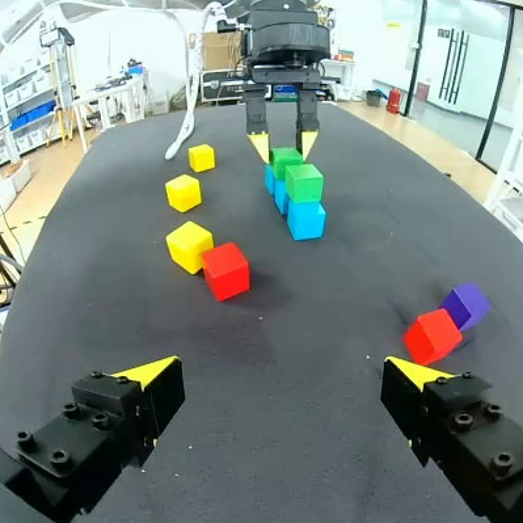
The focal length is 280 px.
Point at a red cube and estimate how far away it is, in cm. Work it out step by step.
Position in the image: (224, 264)
Edges: (217, 248), (236, 294)
Size in the image = √((236 - 217)² + (294 - 248)²) = 50 px
Physical size ≈ 3.9 cm
Depth = focal length × physical size / size in the image = 280 × 3.9 / 50 = 21.8 cm
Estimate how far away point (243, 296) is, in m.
0.221
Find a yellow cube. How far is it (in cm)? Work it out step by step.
Position in the image: (189, 240)
Edges: (177, 262), (200, 225)
Size in the image = √((200 - 177)² + (262 - 225)²) = 44 px
Physical size ≈ 3.8 cm
Depth = focal length × physical size / size in the image = 280 × 3.8 / 44 = 24.2 cm
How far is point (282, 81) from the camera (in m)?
0.247
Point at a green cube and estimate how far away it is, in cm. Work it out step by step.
Position in the image: (303, 181)
Edges: (286, 183), (323, 183)
Size in the image = 323 - 286 = 37 px
Physical size ≈ 3.5 cm
Depth = focal length × physical size / size in the image = 280 × 3.5 / 37 = 26.5 cm
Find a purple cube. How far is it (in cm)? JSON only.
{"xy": [465, 303], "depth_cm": 19.4}
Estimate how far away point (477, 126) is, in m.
2.513
